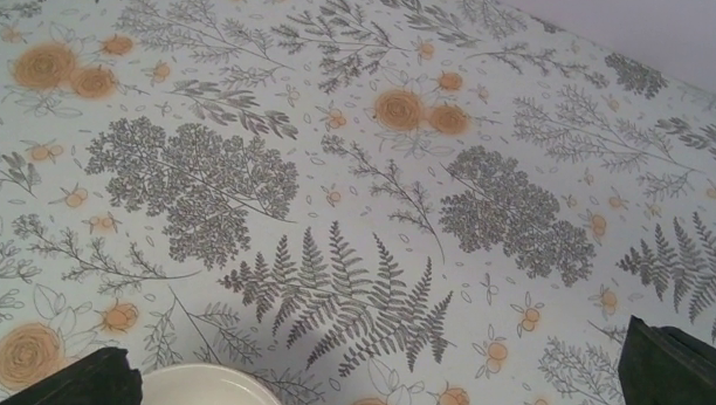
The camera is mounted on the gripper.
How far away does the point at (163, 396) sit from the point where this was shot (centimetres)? 27.3
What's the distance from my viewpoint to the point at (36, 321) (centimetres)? 31.8
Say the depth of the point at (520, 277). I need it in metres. 0.358
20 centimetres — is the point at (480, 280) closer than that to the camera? no
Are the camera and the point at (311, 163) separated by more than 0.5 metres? no
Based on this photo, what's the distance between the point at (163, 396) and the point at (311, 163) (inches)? 7.3
